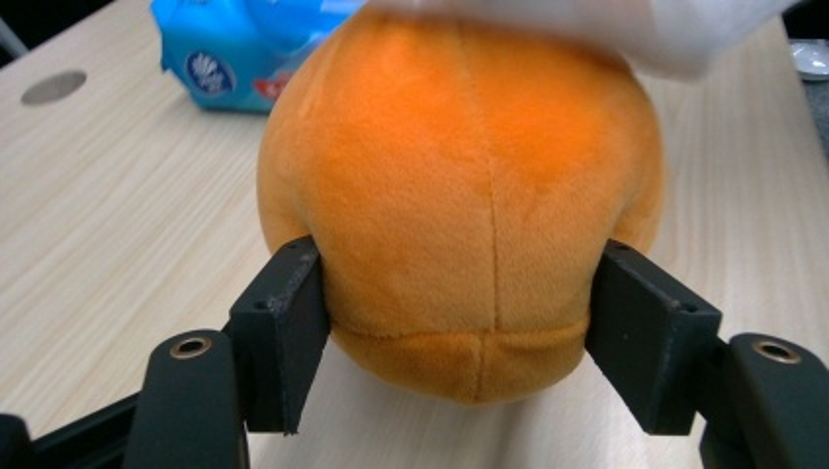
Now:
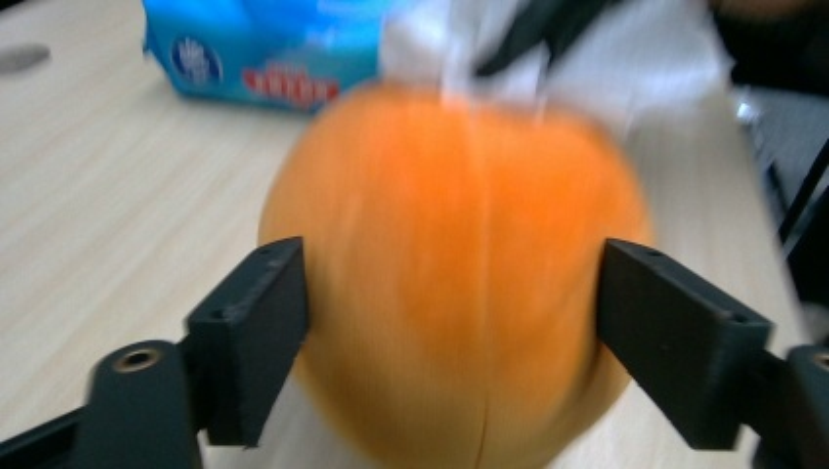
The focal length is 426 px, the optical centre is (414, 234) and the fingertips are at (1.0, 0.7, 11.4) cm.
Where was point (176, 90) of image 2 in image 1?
[197, 106]
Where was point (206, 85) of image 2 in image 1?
[220, 97]
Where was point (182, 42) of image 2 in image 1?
[196, 57]
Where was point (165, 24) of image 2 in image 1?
[179, 40]
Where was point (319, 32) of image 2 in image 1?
[321, 31]
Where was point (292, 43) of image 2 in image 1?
[296, 46]
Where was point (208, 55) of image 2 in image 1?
[221, 69]
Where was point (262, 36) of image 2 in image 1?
[268, 42]
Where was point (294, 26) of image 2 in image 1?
[295, 28]
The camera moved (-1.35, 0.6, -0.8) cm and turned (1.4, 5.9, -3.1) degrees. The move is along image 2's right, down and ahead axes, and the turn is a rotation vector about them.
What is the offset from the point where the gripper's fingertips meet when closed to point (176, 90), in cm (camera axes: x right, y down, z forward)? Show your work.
Same point in image 1: (197, 106)
Lens distortion: small
Without the rotation = (197, 106) rotated by (-1.4, -5.9, 3.1) degrees = (148, 97)
Parallax in x = 148 - 176 = -28 px
Pixels from centre = 148 - 414 = -266 px
Depth = (focal length * move right - pixels from centre * move ahead) / parallax = (426 * (-1.35) - (-266) * (-0.8)) / (-28) = (-575.1 - 212.8) / (-28) = -787.9 / (-28) = 28.1 cm
Right of the camera = (x - centre x) * depth / focal length = (176 - 414) * 28.1 / 426 = -15.7 cm
Down from the camera = (y - centre y) * depth / focal length = (90 - 234) * 28.1 / 426 = -9.5 cm
From the fingertips = (right, down, depth) - fingertips = (-15.7, -9.5, 28.1) - (1.0, 0.7, 11.4) = (-16.7, -10.2, 16.7) cm
Between the fingers? no
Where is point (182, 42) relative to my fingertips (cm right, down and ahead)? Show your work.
Same point in image 1: (196, 57)
Lens distortion: small
Without the rotation = (196, 57) rotated by (-1.4, -5.9, 3.1) degrees = (150, 46)
Parallax in x = 150 - 182 = -32 px
Pixels from centre = 150 - 414 = -264 px
Depth = (focal length * move right - pixels from centre * move ahead) / parallax = (426 * (-1.35) - (-264) * (-0.8)) / (-32) = (-575.1 - 211.2) / (-32) = -786.3 / (-32) = 24.6 cm
Right of the camera ≈ -13.5 cm
Down from the camera ≈ -11.3 cm
From the fingertips = (right, down, depth) - fingertips = (-13.5, -11.3, 24.6) - (1.0, 0.7, 11.4) = (-14.5, -12.0, 13.2) cm
Between the fingers? no
